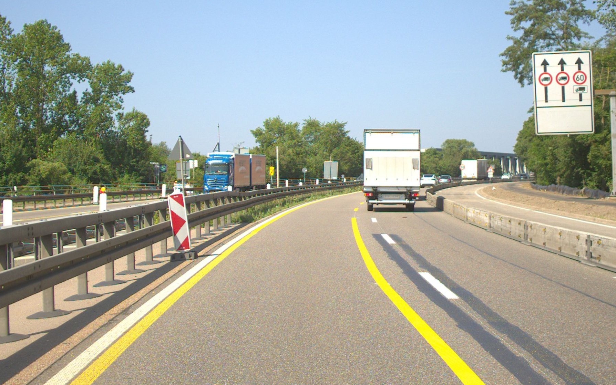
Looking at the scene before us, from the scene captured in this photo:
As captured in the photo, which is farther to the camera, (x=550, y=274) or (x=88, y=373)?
(x=550, y=274)

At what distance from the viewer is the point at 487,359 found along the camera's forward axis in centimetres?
967

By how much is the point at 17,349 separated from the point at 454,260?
11294 mm

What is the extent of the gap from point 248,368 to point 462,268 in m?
10.0

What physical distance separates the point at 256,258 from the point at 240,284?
487cm

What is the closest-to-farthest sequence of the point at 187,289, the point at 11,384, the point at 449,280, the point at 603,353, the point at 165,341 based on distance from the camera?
the point at 11,384, the point at 603,353, the point at 165,341, the point at 187,289, the point at 449,280

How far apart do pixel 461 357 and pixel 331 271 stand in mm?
8759

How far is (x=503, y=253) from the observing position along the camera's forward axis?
73.5 feet

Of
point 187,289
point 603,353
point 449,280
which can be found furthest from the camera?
point 449,280

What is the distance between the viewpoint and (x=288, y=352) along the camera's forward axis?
392 inches

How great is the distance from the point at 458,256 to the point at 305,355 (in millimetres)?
11918

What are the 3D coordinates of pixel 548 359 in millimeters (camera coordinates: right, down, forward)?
(1982, 1364, 9748)

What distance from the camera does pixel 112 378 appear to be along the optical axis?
8.64 meters

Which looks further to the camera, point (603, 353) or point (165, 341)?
point (165, 341)

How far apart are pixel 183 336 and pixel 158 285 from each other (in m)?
5.13

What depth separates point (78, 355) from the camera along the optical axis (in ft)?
31.9

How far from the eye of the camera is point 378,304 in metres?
13.6

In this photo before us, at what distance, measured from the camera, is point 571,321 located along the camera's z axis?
40.5 ft

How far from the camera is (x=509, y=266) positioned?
19.6 meters

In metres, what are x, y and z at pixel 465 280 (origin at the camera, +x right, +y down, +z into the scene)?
(2.24, 1.24, 16.79)

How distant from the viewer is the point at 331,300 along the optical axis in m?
14.1

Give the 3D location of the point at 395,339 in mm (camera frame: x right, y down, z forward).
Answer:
(800, 1333, 10798)

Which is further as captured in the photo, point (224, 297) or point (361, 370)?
point (224, 297)
